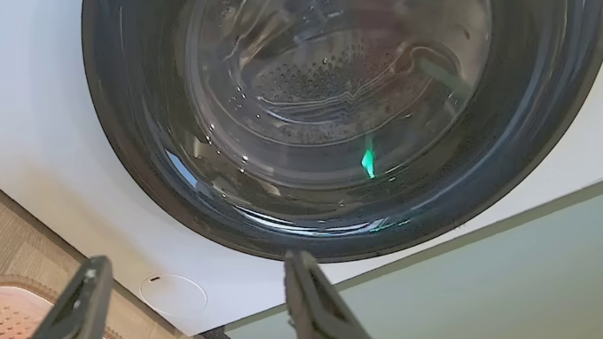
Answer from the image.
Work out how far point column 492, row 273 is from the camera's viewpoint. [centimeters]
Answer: 69.7 centimeters.
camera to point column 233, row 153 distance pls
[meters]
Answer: Somewhere near 0.516 meters.
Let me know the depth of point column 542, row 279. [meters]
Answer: Estimated at 0.709 meters.
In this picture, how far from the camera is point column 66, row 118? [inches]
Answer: Approximately 18.9 inches.
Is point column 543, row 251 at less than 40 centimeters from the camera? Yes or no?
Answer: No.
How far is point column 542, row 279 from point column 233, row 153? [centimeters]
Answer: approx 50.9 centimeters
